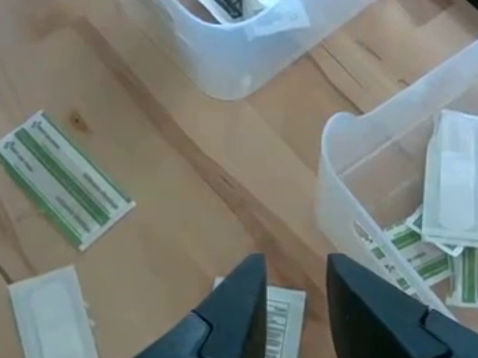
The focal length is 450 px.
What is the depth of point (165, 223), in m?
0.257
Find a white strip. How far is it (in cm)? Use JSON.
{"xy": [49, 308], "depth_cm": 23.7}
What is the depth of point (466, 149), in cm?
26.8
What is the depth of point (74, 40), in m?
0.294
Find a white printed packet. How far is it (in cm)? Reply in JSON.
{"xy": [70, 189], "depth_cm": 26.0}
